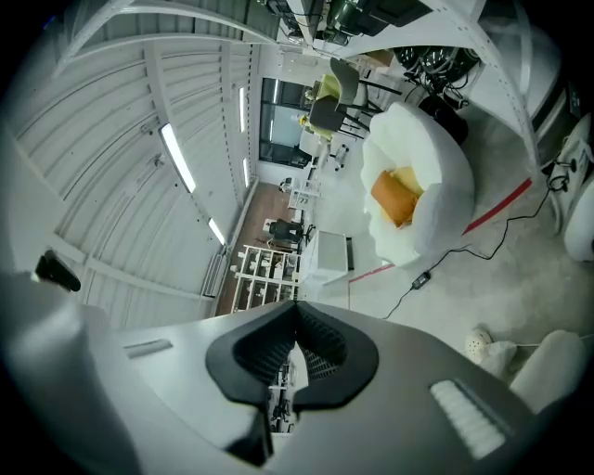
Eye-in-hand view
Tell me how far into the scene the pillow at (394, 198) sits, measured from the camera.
0.64 m
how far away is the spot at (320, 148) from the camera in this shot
2.32 m
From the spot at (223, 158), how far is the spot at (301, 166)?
3.57 m
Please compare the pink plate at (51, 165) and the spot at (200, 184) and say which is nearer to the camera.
There isn't a pink plate in this view.
